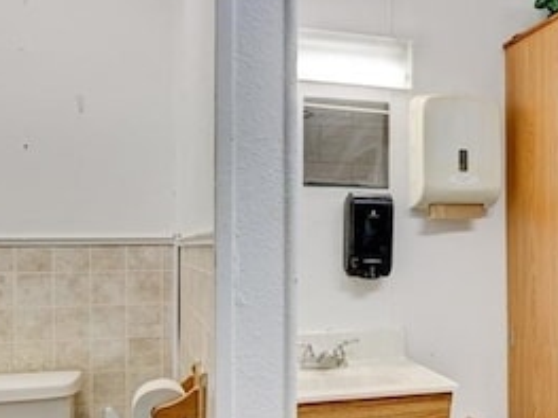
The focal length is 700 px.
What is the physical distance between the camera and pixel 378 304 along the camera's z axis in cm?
258

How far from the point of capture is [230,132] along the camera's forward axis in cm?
83

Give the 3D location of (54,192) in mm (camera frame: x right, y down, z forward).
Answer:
(-709, -49, 2478)

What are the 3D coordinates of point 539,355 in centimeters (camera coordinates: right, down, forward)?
(94, 53, 240)

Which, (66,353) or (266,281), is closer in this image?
(266,281)

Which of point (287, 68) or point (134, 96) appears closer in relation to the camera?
point (287, 68)

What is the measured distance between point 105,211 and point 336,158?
2.64 ft

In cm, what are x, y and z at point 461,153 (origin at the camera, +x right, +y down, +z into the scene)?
(66, -20, 248)

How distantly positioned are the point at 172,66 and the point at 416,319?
1248mm

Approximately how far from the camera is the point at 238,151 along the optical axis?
0.83m

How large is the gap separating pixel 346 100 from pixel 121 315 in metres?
1.08

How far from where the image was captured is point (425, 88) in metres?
2.66

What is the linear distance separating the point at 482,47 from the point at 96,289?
1.68 metres

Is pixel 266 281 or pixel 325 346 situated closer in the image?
pixel 266 281

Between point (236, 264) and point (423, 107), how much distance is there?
1.82 meters

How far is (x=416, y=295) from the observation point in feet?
8.55

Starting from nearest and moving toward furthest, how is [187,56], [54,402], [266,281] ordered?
[266,281] → [187,56] → [54,402]

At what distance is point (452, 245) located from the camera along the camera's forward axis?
2.64m

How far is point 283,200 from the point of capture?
84cm

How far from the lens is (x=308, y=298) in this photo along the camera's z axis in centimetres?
256

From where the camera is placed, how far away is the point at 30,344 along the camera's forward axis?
242 cm

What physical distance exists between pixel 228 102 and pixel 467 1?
7.03ft

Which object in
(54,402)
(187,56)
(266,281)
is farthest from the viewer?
(54,402)
